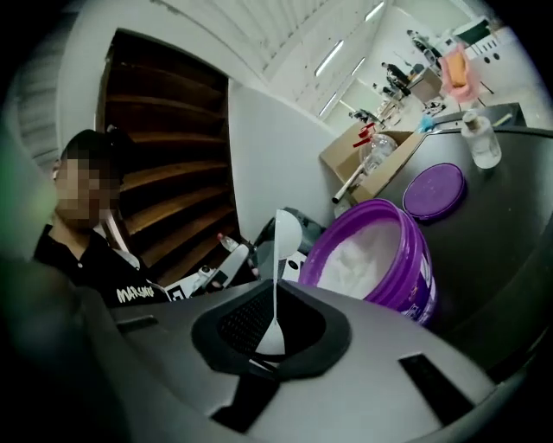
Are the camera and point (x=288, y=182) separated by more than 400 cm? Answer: no
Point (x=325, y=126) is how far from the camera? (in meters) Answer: Point (x=325, y=126) sits about 1.12 m away.
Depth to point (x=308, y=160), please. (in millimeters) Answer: It's 1288 mm away.
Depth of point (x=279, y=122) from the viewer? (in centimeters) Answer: About 119 cm.
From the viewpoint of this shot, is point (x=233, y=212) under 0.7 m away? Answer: no
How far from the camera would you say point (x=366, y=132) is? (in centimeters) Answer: Maybe 57 cm.
